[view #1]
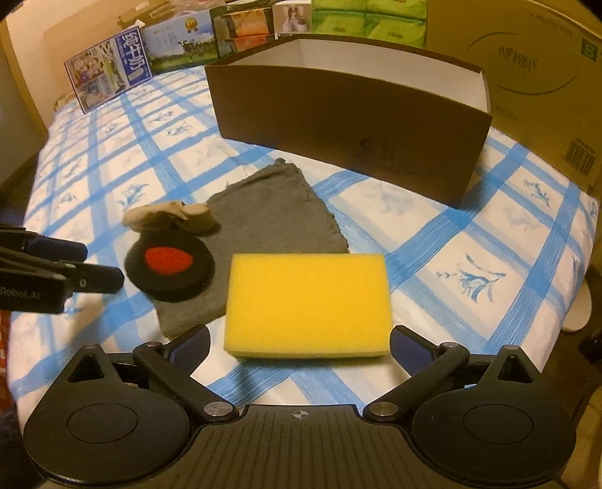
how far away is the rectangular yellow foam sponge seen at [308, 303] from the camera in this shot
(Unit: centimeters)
approximately 17.4 cm
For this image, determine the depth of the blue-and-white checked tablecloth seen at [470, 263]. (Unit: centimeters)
approximately 23.0 cm
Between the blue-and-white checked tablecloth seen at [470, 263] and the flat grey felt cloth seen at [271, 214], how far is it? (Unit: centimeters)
approximately 19.7 cm
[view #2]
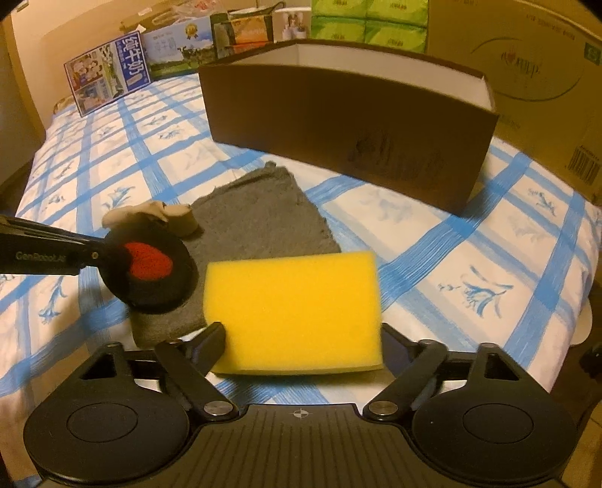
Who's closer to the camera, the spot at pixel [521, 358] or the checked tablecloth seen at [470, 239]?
the spot at pixel [521, 358]
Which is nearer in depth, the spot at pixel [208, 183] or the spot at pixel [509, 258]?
the spot at pixel [509, 258]
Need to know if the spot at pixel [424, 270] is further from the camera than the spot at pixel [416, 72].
no
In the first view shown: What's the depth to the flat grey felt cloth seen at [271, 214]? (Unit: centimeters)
approximately 26.8 cm
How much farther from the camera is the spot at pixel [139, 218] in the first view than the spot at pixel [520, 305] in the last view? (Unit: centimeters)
5.5 cm
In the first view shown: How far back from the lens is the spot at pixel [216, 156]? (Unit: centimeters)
approximately 35.7 cm
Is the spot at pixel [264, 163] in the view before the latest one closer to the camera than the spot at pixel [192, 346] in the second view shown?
no
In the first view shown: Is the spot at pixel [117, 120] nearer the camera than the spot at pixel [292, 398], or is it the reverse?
the spot at pixel [292, 398]
